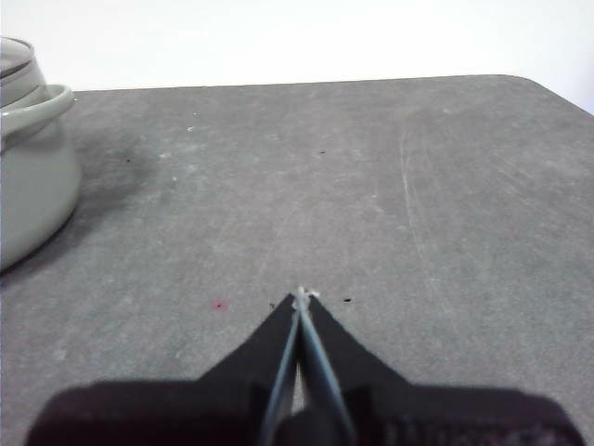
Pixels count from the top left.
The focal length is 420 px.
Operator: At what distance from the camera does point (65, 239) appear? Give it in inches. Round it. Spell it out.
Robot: Fourteen inches.
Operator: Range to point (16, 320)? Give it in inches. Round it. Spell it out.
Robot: Eleven inches.
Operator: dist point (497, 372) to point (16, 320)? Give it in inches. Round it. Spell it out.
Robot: Twelve inches.
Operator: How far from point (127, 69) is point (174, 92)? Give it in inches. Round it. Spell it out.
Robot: Three inches.
